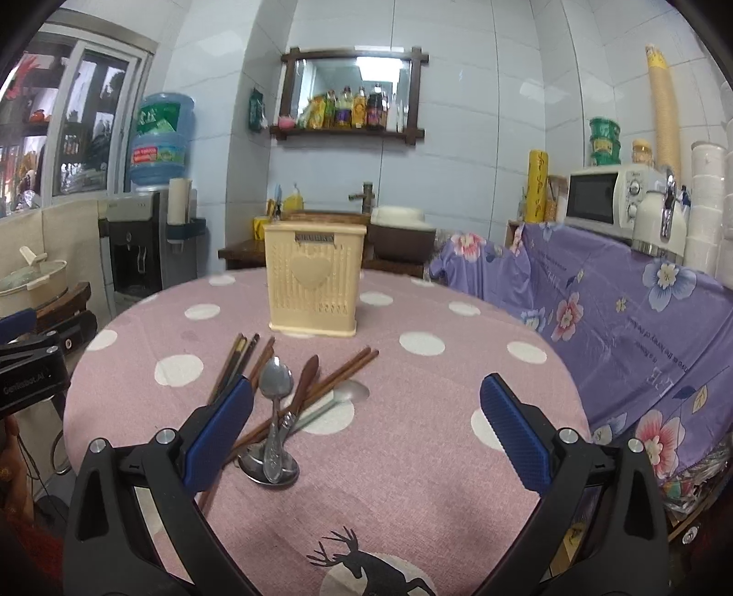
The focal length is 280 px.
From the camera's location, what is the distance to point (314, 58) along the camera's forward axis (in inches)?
42.52

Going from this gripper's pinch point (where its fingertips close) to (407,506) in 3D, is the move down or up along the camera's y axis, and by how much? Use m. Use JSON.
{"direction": "down", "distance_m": 0.113}

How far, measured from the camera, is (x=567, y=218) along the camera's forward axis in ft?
2.956

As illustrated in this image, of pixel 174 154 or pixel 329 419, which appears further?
pixel 174 154

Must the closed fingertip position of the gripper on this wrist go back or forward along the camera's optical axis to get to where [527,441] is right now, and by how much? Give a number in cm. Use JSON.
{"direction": "back", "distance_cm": 6.3}

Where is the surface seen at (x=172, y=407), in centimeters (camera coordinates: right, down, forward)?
(-19.5, 11.2, 21.8)

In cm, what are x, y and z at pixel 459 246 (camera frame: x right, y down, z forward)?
(32.6, -17.4, 93.1)

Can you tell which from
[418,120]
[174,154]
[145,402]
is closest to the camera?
[145,402]

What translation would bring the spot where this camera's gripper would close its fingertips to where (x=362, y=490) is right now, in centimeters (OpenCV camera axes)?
(-0.4, 10.6, 4.3)

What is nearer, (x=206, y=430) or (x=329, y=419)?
(x=206, y=430)

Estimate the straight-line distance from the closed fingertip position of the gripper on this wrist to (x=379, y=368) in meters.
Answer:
0.215

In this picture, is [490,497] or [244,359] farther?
[244,359]

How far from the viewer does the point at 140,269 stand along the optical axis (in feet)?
2.743

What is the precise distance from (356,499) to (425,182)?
4.488 feet

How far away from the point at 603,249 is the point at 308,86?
150.9 cm

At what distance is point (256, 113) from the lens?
0.980m

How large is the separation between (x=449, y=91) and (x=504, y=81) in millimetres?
349

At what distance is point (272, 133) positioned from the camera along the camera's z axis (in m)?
1.226

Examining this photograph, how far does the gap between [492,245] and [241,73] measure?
1235 millimetres

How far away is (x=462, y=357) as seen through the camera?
1.227 feet

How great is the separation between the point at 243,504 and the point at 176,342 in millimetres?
279

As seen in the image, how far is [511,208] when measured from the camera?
1.287 metres

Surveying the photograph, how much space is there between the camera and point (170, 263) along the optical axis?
90.1cm

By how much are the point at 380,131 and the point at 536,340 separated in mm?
1136

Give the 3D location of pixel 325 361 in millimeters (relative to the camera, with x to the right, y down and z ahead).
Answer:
(-51, 80, 343)

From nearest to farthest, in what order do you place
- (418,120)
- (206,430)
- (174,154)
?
(206,430), (174,154), (418,120)

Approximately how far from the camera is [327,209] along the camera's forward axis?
1.369m
